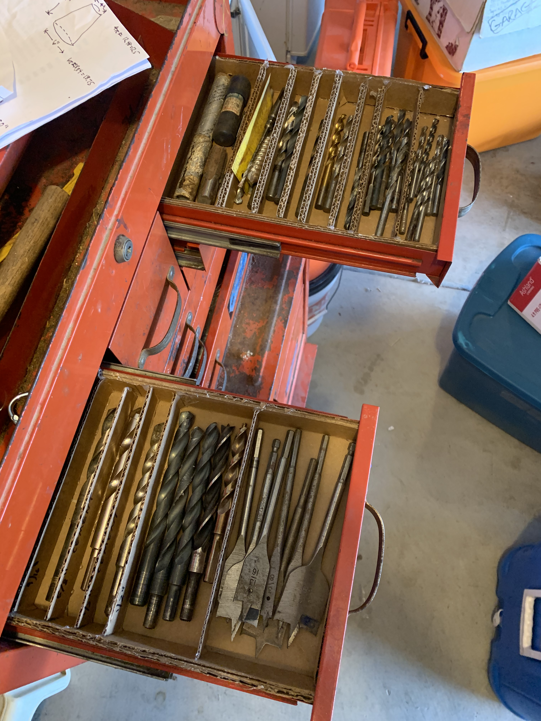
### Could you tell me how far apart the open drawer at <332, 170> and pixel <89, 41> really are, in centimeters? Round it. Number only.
22

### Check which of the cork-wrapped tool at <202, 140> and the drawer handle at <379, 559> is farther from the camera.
cork-wrapped tool

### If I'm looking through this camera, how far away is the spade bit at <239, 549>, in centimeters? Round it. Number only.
41

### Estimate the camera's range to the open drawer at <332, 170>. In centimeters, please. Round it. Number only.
50

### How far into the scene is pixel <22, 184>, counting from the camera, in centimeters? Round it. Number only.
46

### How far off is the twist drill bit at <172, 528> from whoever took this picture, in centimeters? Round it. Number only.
41

